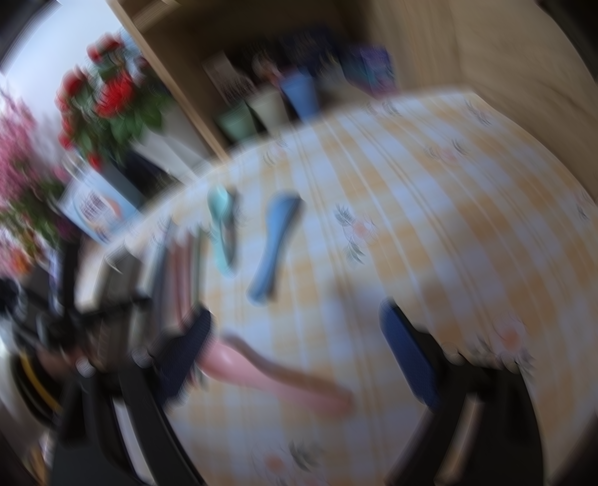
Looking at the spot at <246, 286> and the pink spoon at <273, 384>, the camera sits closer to the pink spoon at <273, 384>.
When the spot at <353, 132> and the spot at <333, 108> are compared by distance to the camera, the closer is the spot at <353, 132>.
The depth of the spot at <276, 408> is 158 mm.
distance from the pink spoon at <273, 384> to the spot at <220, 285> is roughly 134 mm
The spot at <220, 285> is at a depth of 256 mm.
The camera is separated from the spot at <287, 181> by 315 mm.
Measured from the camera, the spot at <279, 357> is 183 mm away.
